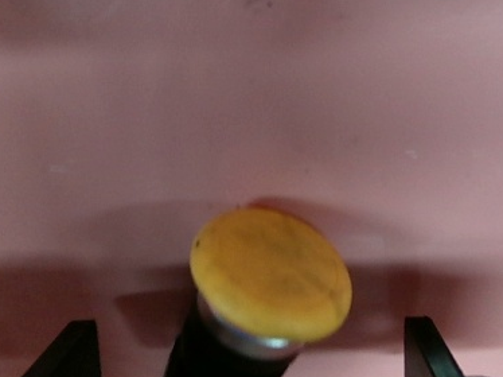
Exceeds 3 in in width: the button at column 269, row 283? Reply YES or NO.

NO

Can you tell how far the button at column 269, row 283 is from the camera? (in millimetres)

113 mm

